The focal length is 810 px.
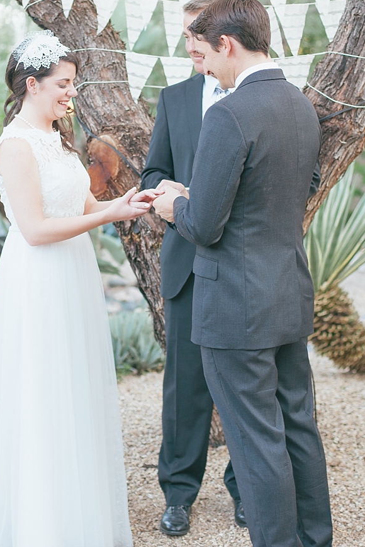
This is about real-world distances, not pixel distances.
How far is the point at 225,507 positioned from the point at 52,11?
2.45 metres

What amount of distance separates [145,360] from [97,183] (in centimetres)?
261

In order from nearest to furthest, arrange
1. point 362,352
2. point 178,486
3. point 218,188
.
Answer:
point 218,188, point 178,486, point 362,352

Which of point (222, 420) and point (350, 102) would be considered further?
point (350, 102)

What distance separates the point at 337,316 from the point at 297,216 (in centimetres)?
342

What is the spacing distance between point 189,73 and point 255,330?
1634mm

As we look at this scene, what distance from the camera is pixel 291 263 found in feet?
8.44

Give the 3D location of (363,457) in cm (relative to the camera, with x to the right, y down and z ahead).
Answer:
(92, 93, 430)

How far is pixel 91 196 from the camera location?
10.8ft

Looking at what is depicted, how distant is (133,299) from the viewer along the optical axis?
9285 mm

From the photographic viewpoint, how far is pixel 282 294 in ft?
8.38

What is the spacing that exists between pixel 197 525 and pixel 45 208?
1.49 metres

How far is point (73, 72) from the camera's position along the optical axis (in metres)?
2.91

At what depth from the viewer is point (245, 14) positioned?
2.43 meters

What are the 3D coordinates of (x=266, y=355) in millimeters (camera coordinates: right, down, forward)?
(260, 254, 2570)

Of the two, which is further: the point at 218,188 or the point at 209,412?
the point at 209,412

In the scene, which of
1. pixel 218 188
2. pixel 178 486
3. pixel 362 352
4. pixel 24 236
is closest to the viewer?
pixel 218 188

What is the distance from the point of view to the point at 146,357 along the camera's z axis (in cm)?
621

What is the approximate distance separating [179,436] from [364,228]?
9.92 feet

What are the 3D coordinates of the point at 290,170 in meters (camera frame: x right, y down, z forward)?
(0.33, -0.32, 2.47)

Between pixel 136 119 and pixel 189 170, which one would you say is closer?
pixel 189 170

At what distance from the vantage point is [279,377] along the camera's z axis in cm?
274

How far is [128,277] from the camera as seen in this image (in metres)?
10.9
